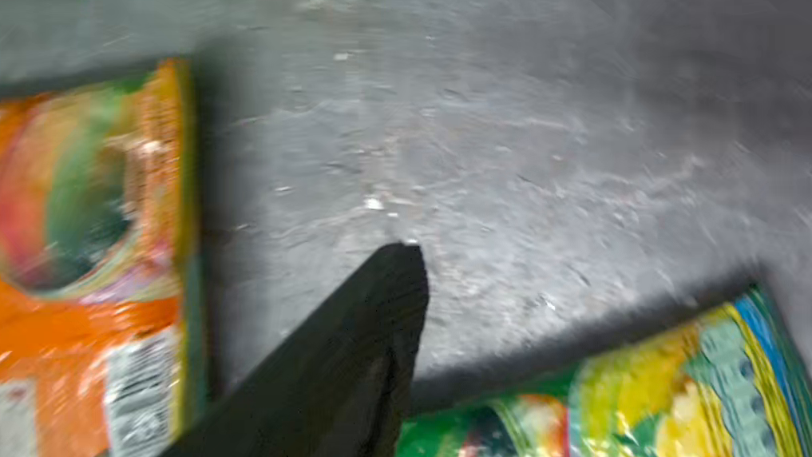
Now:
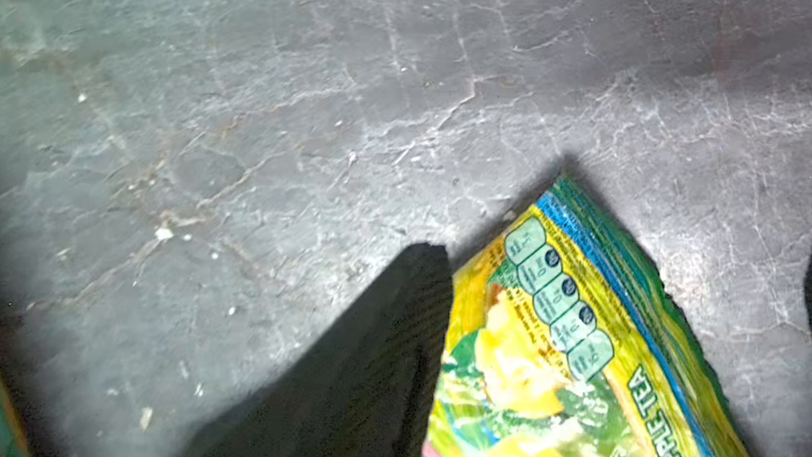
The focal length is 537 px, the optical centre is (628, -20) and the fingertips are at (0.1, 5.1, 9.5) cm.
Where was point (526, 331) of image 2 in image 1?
[708, 433]
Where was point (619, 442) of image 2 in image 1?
out of view
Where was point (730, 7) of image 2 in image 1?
out of view
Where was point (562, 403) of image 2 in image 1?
out of view
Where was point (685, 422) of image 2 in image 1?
out of view
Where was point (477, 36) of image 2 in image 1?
[706, 121]
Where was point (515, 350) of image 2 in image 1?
[695, 448]
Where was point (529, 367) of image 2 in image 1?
out of view
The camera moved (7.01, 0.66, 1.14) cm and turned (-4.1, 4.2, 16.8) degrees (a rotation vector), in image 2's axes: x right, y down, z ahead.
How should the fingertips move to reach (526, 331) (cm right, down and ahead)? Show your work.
Match in image 1: (708, 433)
Lens distortion: small
Without the rotation = (708, 433) rotated by (4.1, -4.2, -16.8) degrees = (779, 332)
Disparity in x = 779 - 526 = 253 px
Pixels from centre = 779 - 628 = 151 px
Depth = (focal length * move right - pixels from centre * move ahead) / disparity = (537 * 7.01 - 151 * 1.14) / 253 = (3764.37 - 172.14) / 253 = 3592.23 / 253 = 14.2 cm
Right of the camera: about -2.7 cm
Down from the camera: about 8.7 cm
Offset = (right, down, depth) - fingertips = (-2.7, 8.7, 14.2) - (0.1, 5.1, 9.5) = (-2.8, 3.6, 4.7) cm
Would closing now pinch that exact spot? no
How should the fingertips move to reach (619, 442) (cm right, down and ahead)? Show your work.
Match in image 1: out of view, so can't triangulate
Estimated depth: about 14.5 cm
Right of the camera: about -0.2 cm
Down from the camera: about 11.7 cm
Offset = (right, down, depth) - fingertips = (-0.2, 11.7, 14.5) - (0.1, 5.1, 9.5) = (-0.3, 6.6, 5.0) cm
Would closing now pinch that exact spot? no
